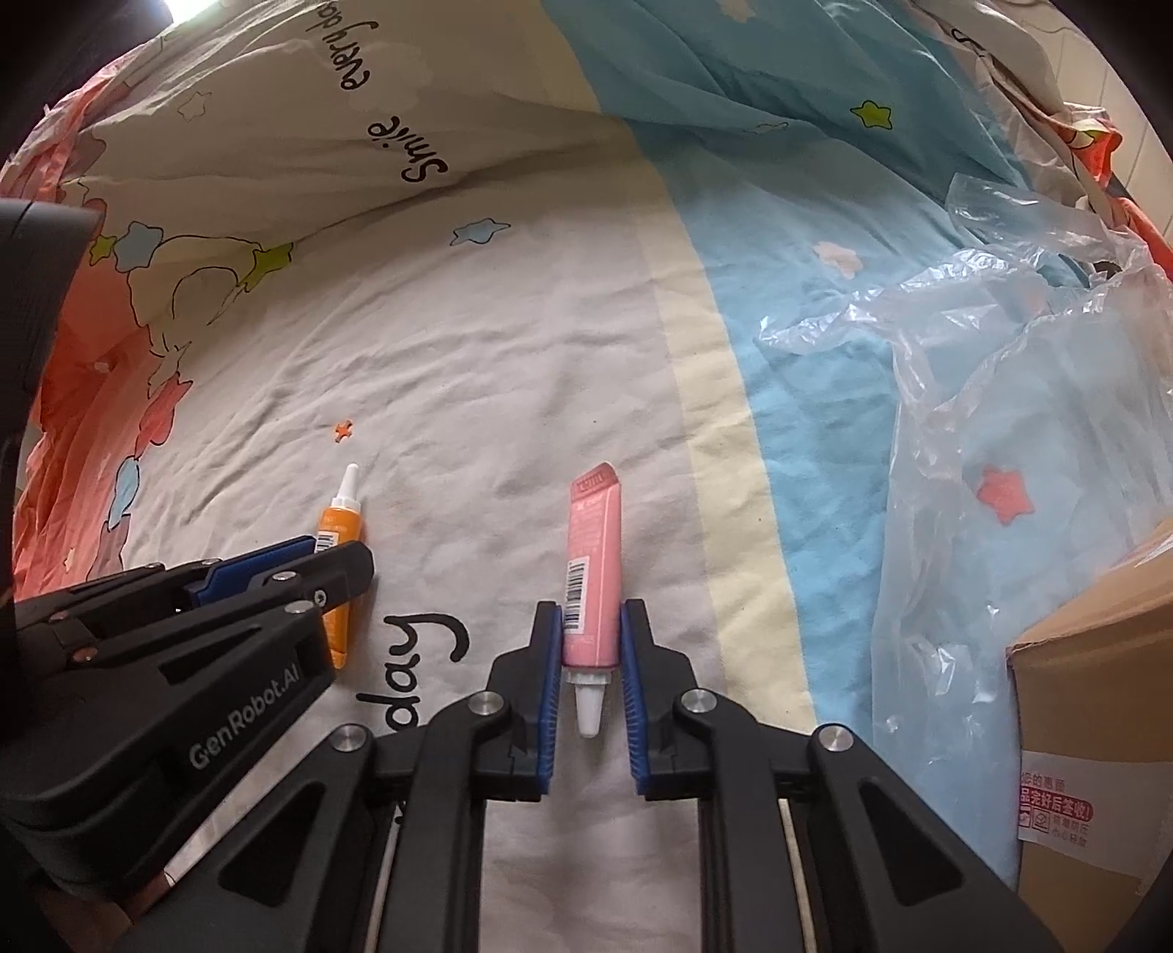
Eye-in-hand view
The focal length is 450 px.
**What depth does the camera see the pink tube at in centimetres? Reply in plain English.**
The depth is 12.2 cm.

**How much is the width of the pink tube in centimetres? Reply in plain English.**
I'd say 1.5 cm.

